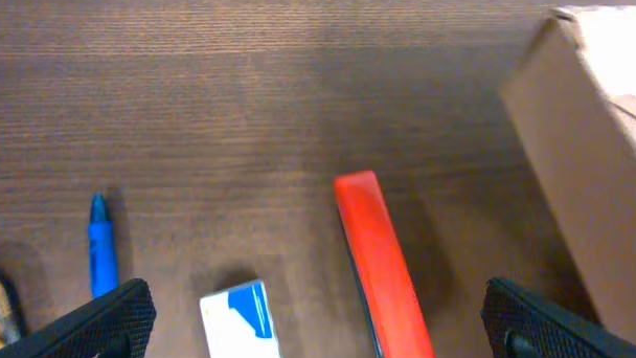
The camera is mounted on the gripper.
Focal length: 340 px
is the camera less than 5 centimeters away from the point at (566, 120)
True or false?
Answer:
False
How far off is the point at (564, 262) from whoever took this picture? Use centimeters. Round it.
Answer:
Roughly 20 centimeters from the viewpoint.
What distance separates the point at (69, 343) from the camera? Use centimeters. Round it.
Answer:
It's 7 centimeters away.
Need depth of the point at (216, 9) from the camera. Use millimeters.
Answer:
About 231 millimeters.
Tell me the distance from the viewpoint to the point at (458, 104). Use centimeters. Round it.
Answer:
It's 22 centimeters away.
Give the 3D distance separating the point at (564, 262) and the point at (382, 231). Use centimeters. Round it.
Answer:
Roughly 12 centimeters in a straight line.
